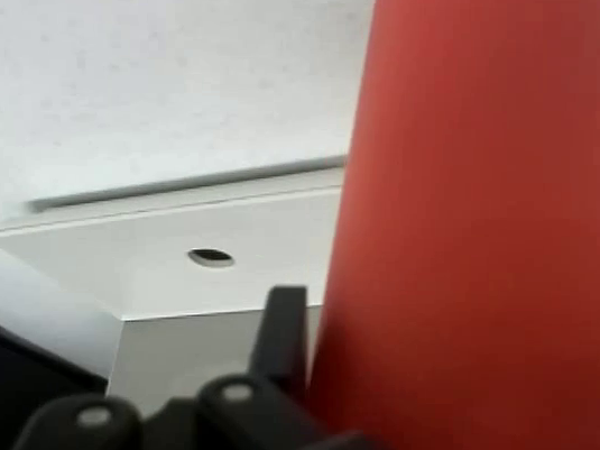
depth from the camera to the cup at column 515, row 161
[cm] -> 14.6
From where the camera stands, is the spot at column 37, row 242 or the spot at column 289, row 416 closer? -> spot at column 289, row 416
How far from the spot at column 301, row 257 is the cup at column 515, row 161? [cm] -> 21.6
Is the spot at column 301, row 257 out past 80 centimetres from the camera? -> no
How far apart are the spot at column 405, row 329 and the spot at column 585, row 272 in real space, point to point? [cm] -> 3.1
